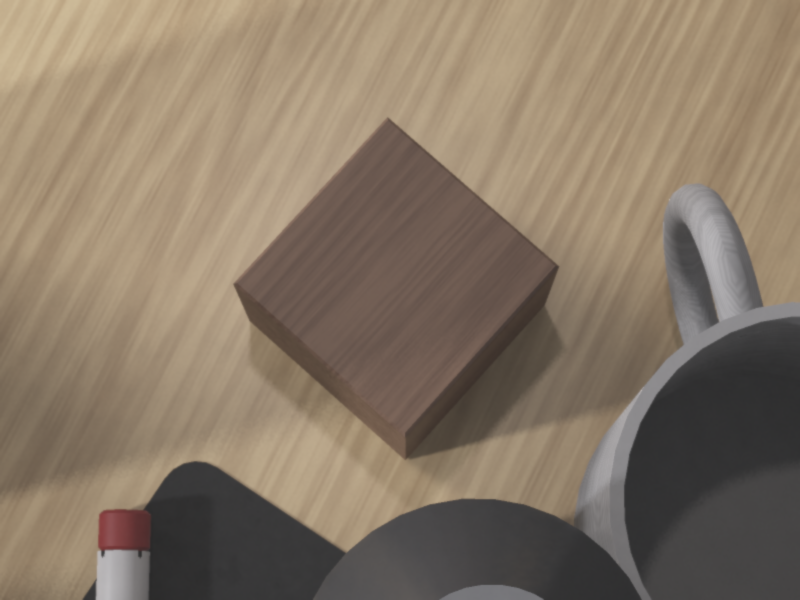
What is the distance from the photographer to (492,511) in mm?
379

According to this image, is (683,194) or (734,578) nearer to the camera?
(683,194)

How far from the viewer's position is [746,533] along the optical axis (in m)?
0.526

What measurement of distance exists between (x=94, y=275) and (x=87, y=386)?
0.029m

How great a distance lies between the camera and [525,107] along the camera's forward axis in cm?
55.0

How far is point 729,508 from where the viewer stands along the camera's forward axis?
0.528 m

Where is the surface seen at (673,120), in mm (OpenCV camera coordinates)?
(71, -46, 549)

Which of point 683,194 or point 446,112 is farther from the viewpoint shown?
point 446,112

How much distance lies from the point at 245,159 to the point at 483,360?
8.9 cm

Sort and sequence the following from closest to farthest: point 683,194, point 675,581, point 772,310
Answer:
point 772,310, point 683,194, point 675,581

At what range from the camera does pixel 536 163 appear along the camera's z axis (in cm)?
54.7

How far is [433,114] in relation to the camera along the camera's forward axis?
1.803ft

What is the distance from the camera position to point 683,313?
51.4cm

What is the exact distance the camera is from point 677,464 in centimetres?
52.9

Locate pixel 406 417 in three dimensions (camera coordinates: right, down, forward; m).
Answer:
(0.001, 0.027, 0.482)

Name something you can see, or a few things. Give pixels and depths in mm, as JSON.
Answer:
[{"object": "mug", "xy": [707, 432], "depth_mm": 531}]

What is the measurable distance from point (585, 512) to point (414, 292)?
0.066m

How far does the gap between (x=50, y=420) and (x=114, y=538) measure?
0.125 ft
